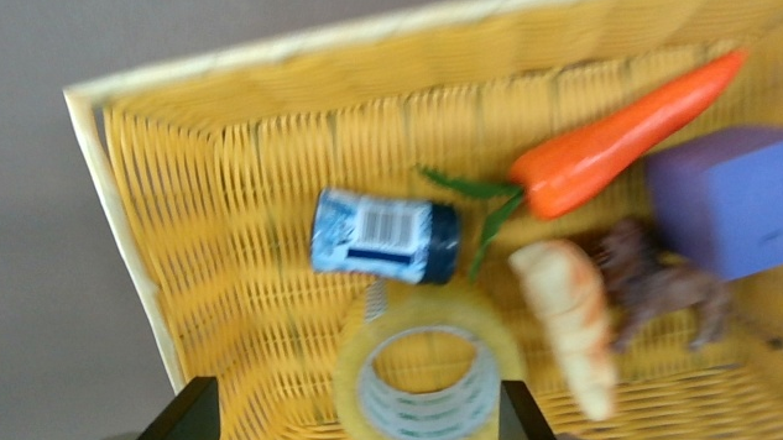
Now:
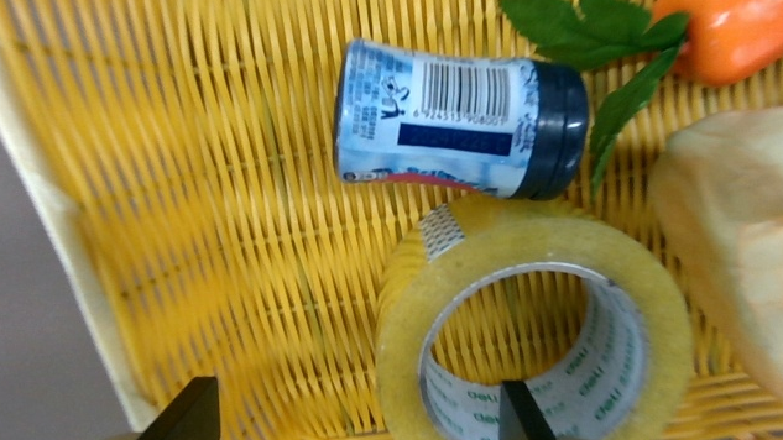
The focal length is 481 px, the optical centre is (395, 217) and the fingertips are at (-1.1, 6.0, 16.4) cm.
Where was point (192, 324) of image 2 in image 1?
[218, 351]
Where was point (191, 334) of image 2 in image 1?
[217, 357]
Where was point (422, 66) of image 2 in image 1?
[362, 213]
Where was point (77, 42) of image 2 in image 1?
[160, 190]
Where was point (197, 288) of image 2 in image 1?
[221, 328]
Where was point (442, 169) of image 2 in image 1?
[373, 270]
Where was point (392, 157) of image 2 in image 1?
[343, 264]
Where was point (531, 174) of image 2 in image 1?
[427, 274]
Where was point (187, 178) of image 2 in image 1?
[217, 258]
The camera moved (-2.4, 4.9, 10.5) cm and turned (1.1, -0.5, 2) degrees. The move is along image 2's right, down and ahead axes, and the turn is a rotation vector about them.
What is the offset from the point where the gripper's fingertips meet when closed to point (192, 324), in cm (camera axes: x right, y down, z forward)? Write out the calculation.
Match in image 1: (218, 351)
Lens distortion: small
Corrected for the turn = (218, 351) rotated by (-1.1, 0.5, -2) degrees = (227, 367)
Parallax in y = 367 - 324 = 43 px
Pixels from centre = 367 - 217 = 150 px
Depth = (focal length * move down - pixels from centre * move ahead) / parallax = (481 * 4.9 - 150 * 10.5) / 43 = (2356.9 - 1575) / 43 = 781.9 / 43 = 18.2 cm
Right of the camera = (x - centre x) * depth / focal length = (192 - 395) * 18.2 / 481 = -7.7 cm
Down from the camera = (y - centre y) * depth / focal length = (324 - 217) * 18.2 / 481 = 4.0 cm
From the fingertips = (right, down, depth) - fingertips = (-7.7, 4.0, 18.2) - (-1.1, 6.0, 16.4) = (-6.6, -2.0, 1.8) cm
Would closing now pinch that exact spot? no
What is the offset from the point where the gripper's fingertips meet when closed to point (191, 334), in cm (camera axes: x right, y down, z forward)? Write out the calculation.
Match in image 1: (217, 357)
Lens distortion: small
Corrected for the turn = (217, 357) rotated by (-1.1, 0.5, -2) degrees = (226, 373)
Parallax in y = 373 - 334 = 39 px
Pixels from centre = 373 - 217 = 156 px
Depth = (focal length * move down - pixels from centre * move ahead) / parallax = (481 * 4.9 - 156 * 10.5) / 39 = (2356.9 - 1638) / 39 = 718.9 / 39 = 18.4 cm
Right of the camera = (x - centre x) * depth / focal length = (191 - 395) * 18.4 / 481 = -7.8 cm
Down from the camera = (y - centre y) * depth / focal length = (334 - 217) * 18.4 / 481 = 4.5 cm
From the fingertips = (right, down, depth) - fingertips = (-7.8, 4.5, 18.4) - (-1.1, 6.0, 16.4) = (-6.7, -1.5, 2.0) cm
Would closing now pinch that exact spot? no
